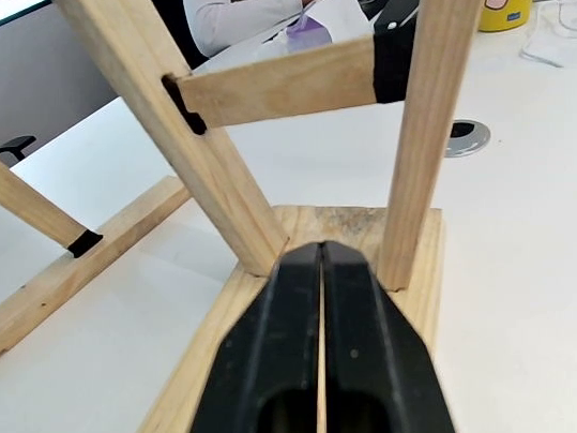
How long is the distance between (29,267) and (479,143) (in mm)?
468

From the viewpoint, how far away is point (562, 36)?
0.377 m

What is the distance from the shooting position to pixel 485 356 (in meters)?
0.156

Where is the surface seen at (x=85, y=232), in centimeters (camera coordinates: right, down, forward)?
(-19.2, 1.6, 32.5)

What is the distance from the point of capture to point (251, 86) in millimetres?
154

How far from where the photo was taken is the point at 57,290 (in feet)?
0.978

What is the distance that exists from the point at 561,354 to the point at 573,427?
33 mm

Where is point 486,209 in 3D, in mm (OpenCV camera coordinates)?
(142, -5, 224)

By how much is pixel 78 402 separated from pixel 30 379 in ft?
0.199

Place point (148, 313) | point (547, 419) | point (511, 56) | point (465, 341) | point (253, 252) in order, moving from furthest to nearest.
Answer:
1. point (511, 56)
2. point (148, 313)
3. point (253, 252)
4. point (465, 341)
5. point (547, 419)

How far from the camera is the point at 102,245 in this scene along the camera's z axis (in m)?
0.325

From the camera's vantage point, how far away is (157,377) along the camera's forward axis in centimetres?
21.0

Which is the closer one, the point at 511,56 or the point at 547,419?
the point at 547,419

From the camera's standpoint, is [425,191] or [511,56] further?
[511,56]

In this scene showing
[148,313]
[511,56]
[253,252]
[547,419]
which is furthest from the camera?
[511,56]

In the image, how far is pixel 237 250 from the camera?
209 millimetres

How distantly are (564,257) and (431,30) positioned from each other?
0.161m

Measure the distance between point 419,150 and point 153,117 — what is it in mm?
126

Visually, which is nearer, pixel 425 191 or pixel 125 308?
pixel 425 191

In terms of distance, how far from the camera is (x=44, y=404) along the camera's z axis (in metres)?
0.225

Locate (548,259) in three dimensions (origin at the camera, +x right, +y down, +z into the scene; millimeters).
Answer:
(155, 26, 182)

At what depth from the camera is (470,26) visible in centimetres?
10.0

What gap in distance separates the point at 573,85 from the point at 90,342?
18.91 inches
